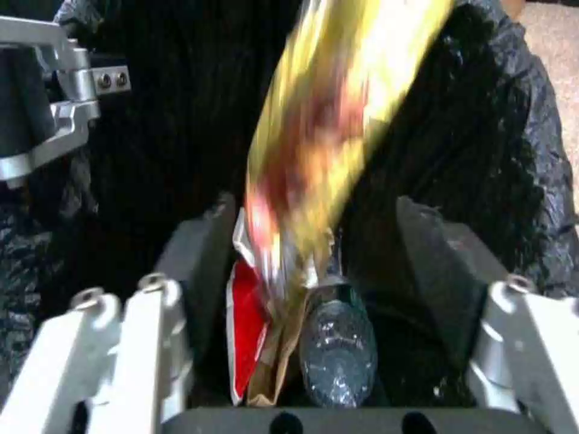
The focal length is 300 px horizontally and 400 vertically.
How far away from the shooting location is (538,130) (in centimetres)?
14.3

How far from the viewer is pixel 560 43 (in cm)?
68.8

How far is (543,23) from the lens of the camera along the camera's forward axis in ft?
2.441

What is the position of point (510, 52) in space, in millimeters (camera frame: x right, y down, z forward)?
(116, -66, 153)

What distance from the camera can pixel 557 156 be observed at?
139mm

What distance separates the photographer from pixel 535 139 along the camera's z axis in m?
0.143

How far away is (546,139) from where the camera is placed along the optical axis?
0.141 m

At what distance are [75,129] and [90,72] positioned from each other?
2.6 centimetres

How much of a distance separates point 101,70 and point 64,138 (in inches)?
1.49

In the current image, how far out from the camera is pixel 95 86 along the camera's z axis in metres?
0.154

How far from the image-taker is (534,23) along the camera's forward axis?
748mm

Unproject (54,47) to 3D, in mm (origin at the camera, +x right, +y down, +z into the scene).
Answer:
(-106, -58, 131)

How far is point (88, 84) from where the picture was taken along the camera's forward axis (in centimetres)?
14.8

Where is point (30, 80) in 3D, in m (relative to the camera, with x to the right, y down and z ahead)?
(-0.108, -0.043, 0.121)
